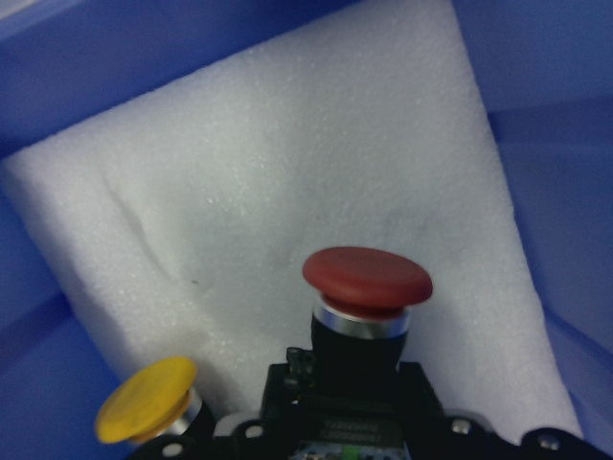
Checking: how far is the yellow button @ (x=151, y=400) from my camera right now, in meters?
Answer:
The depth is 0.148 meters.
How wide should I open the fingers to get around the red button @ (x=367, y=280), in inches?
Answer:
I'd say 1.5 inches.
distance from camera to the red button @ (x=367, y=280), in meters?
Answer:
Looks like 0.134 meters.
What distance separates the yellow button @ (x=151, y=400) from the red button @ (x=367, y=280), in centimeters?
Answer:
About 8.3 centimeters.
